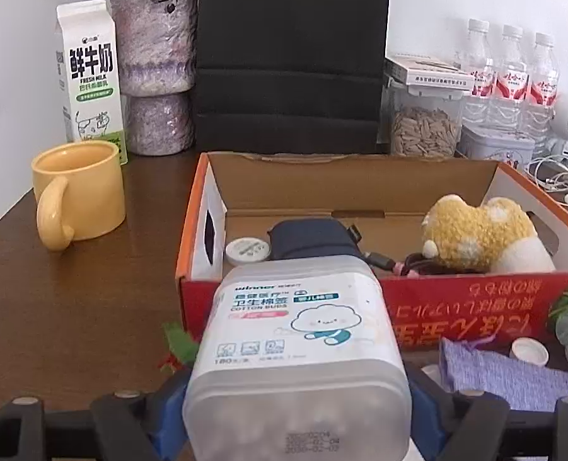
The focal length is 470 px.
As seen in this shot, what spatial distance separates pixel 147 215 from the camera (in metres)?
0.498

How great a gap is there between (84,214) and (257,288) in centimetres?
33.7

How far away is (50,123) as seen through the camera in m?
0.747

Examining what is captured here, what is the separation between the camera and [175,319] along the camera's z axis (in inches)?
13.56

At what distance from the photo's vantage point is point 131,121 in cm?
65.3

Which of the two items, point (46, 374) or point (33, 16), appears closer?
point (46, 374)

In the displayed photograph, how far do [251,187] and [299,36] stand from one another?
24.4 centimetres

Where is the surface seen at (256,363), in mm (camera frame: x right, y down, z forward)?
(-7, 33, 115)

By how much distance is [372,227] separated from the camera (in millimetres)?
482

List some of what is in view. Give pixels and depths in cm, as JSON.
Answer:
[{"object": "red cardboard box", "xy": [493, 321], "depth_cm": 30.0}, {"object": "yellow mug", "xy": [81, 198], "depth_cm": 42.3}]

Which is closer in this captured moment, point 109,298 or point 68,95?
point 109,298

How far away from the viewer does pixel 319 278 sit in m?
0.156

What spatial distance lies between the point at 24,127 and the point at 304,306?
2.633 feet

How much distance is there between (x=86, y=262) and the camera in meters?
0.410

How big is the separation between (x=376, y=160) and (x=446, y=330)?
0.228 m

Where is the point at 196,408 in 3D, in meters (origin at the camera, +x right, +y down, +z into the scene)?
(-0.022, 0.044, 0.111)

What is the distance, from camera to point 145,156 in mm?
663

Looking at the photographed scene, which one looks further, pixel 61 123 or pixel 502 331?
pixel 61 123
